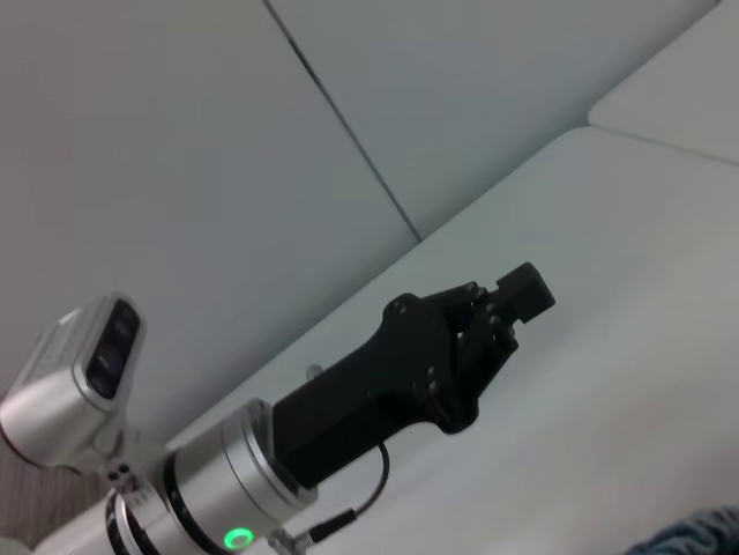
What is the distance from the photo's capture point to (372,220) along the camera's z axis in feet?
2.24

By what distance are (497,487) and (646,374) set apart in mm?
114

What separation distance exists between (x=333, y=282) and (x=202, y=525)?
1.305 feet

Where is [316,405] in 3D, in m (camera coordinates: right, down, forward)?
(-0.028, 0.058, 0.325)

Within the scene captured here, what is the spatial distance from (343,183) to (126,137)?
0.632 ft

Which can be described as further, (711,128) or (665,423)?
(711,128)

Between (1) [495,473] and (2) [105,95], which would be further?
(2) [105,95]

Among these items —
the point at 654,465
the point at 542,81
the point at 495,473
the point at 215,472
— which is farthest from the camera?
the point at 542,81

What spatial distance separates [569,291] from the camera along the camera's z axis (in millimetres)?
519

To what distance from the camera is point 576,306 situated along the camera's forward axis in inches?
19.84

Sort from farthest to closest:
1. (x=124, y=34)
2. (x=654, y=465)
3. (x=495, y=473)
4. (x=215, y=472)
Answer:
(x=124, y=34) → (x=495, y=473) → (x=654, y=465) → (x=215, y=472)

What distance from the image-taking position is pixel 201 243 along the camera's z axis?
24.91 inches

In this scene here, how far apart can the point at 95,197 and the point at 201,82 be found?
0.13 m

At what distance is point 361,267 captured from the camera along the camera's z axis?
0.70 meters

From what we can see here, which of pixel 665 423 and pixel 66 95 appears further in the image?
pixel 66 95

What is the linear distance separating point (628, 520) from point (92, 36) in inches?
19.62

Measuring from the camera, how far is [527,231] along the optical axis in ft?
1.98

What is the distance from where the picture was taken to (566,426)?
1.420 ft

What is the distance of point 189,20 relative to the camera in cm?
55.9

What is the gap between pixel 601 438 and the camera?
41.3 centimetres

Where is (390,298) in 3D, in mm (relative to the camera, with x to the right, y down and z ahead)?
(13, 18, 643)

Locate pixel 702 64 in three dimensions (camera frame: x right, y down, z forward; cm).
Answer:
(29.7, -19.6, 64.4)

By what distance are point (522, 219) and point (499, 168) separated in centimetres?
10.2
